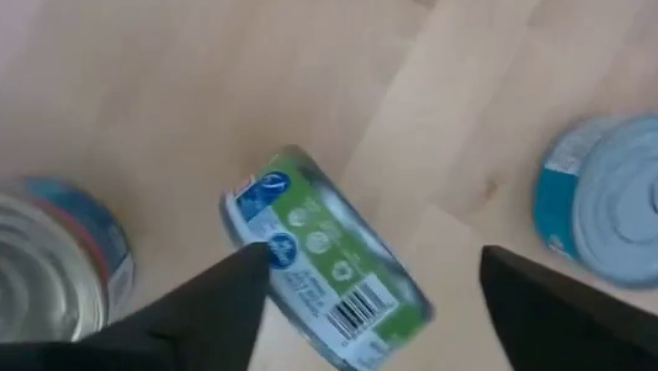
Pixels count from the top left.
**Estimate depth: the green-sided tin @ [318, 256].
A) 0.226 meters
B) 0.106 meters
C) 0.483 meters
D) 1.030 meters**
B

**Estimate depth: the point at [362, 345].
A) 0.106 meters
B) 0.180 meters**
A

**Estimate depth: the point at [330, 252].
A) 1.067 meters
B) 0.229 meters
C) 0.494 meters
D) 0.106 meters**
D

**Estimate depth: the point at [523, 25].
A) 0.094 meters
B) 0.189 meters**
B

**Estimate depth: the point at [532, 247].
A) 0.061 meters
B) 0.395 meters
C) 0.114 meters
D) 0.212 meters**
D

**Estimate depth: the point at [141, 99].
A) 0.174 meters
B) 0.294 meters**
A

